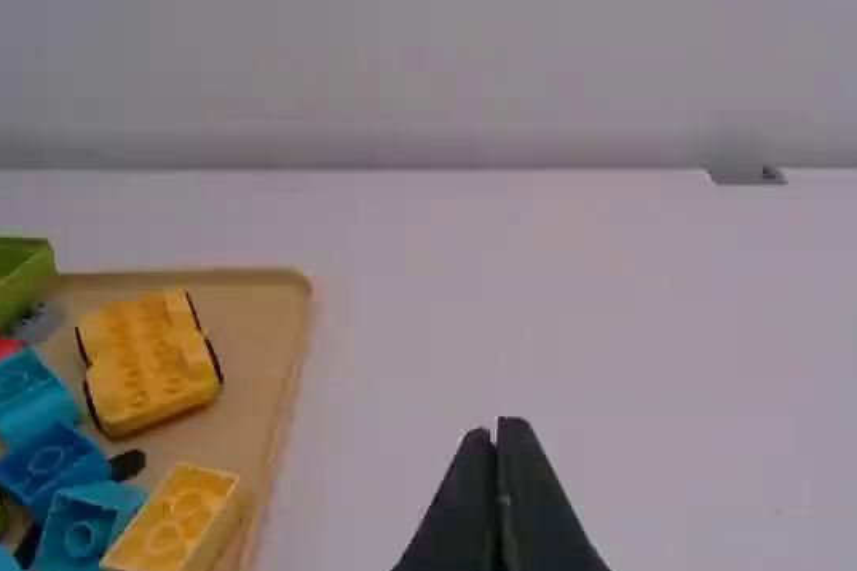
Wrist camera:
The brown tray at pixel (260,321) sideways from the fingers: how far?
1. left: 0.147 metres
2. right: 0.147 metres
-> 1. left: 0.147 metres
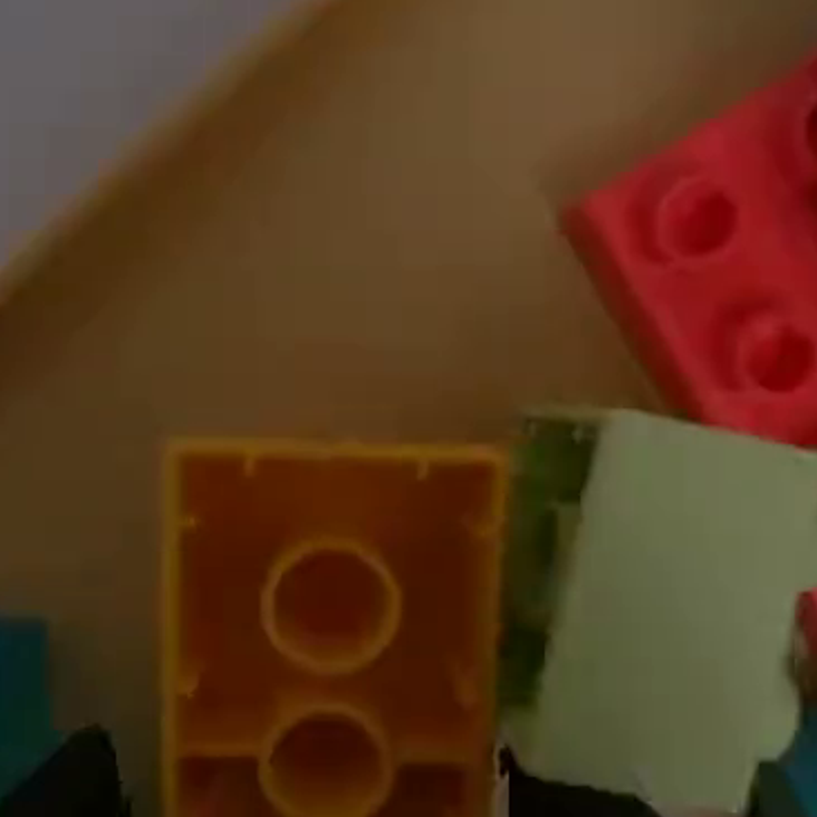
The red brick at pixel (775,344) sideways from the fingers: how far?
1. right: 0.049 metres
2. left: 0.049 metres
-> 1. right: 0.049 metres
